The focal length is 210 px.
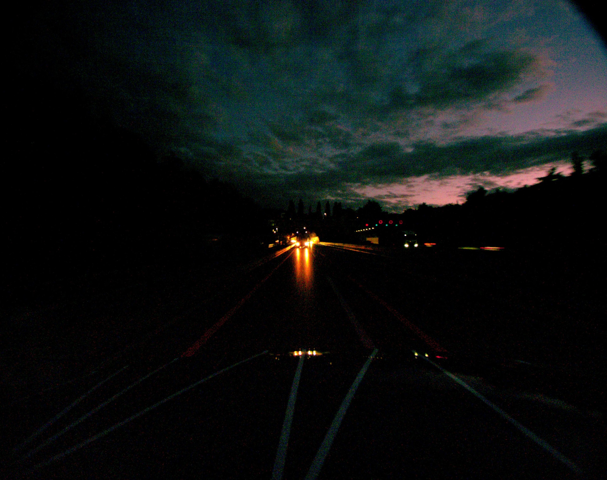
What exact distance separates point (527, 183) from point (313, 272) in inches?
2534

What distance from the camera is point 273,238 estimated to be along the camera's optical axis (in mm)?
53144

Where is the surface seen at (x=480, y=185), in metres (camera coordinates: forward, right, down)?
(56.82, 46.91, -15.17)

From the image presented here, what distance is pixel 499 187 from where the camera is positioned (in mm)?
51428

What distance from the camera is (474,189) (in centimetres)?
5726

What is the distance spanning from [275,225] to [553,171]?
227 feet

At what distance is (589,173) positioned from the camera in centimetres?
3279

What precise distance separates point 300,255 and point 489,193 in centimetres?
6023

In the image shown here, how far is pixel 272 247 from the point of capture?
43710 mm

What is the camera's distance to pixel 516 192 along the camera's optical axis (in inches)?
1998

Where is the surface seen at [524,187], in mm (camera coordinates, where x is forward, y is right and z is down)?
(48604, 50144, -12454)

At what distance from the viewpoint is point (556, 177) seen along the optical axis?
132ft

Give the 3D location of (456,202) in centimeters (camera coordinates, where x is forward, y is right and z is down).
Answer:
(6701, 4759, -1262)

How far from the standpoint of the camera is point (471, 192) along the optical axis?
58.4m

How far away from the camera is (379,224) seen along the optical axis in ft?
250
